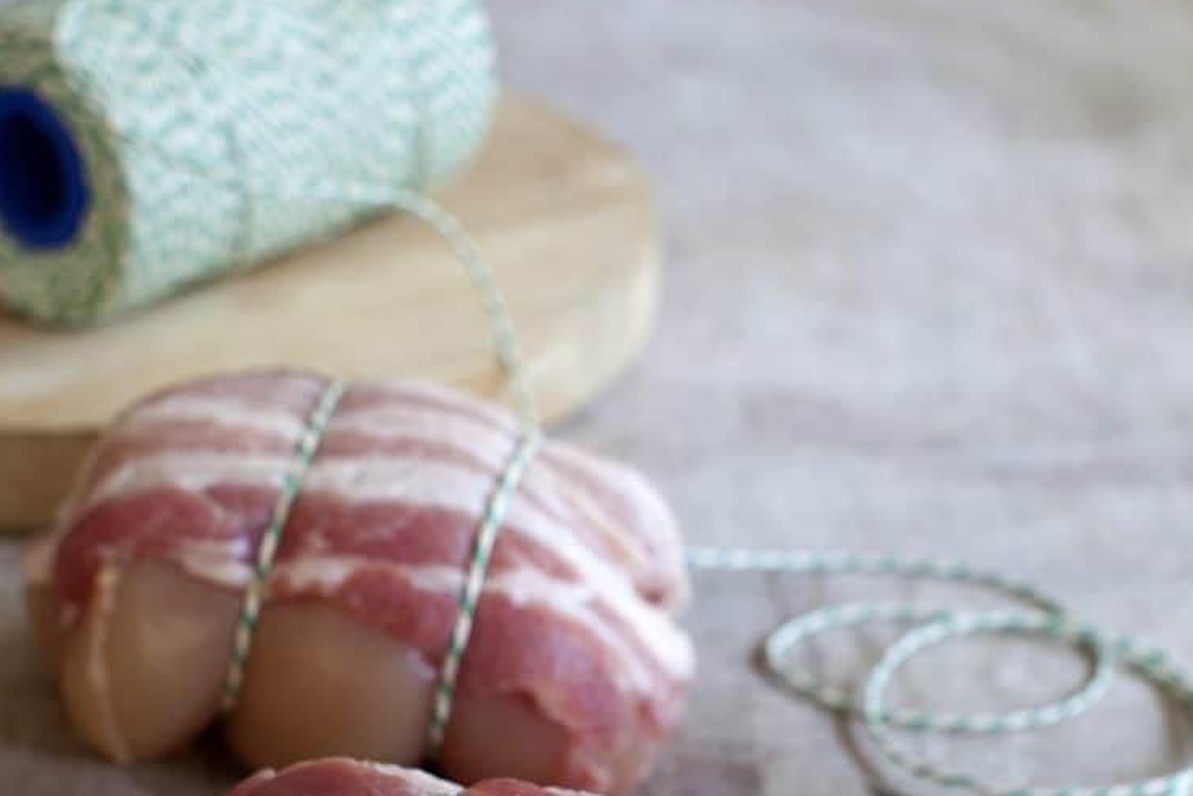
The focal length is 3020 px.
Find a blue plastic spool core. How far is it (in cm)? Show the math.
Location: (29, 169)
Opposite edges: (2, 87), (60, 246)
Apparent size = √((60 − 2)² + (246 − 87)²) = 169 px
Actual size ≈ 3.7 cm
Distance from the camera = focal length × actual size / apparent size = 3020 × 3.7 / 169 = 66.1 cm
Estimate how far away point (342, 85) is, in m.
0.687
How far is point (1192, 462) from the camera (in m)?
0.679
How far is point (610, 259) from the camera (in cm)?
70.5
